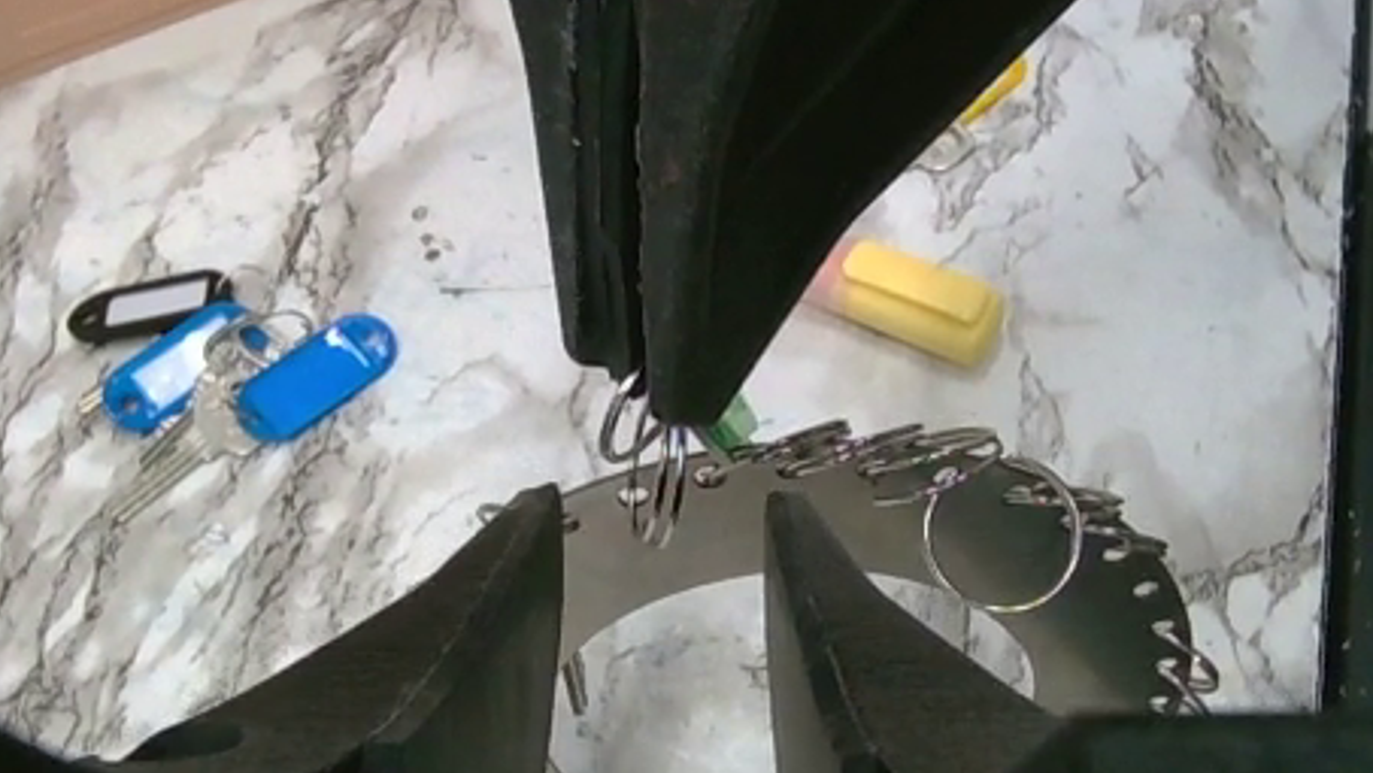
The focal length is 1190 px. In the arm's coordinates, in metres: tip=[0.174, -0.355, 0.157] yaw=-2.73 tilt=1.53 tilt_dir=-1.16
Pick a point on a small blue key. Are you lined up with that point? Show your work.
Small blue key: at (347, 356)
Going straight down, the gripper lands at: (662, 519)
Offset right in the image ≈ -0.106 m
Offset up in the image ≈ 0.132 m
Image right, in the arm's axes = (cos(yaw), sin(yaw)) = (cos(-2.73), sin(-2.73)) = (-0.916, -0.400)
Image up, in the arm's axes = (-sin(yaw), cos(yaw)) = (0.400, -0.916)
Move = offset right · image right + offset up · image up = -0.106 · (-0.916, -0.400) + 0.132 · (0.400, -0.916) = (0.150, -0.079) m
Target = tip + move = (0.174, -0.355) + (0.150, -0.079) = (0.324, -0.434) m
Distance to move = √(0.150² + (-0.079)²) = 0.170 m
Lined up (within 0.02 m)? 0.170 ≥ 0.02, so no
